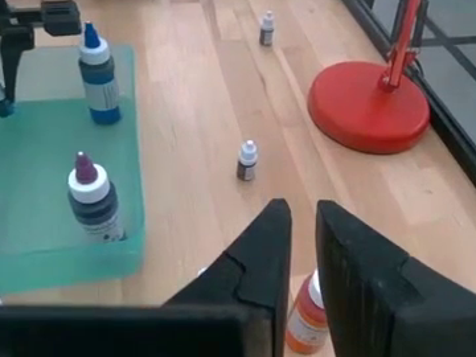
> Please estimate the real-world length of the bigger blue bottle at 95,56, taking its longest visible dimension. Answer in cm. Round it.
~11 cm
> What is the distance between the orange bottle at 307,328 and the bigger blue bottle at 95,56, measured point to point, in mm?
~313 mm
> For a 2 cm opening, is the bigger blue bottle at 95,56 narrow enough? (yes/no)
no
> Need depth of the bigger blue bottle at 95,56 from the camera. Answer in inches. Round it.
~16 in
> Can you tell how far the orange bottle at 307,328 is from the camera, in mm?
~310 mm
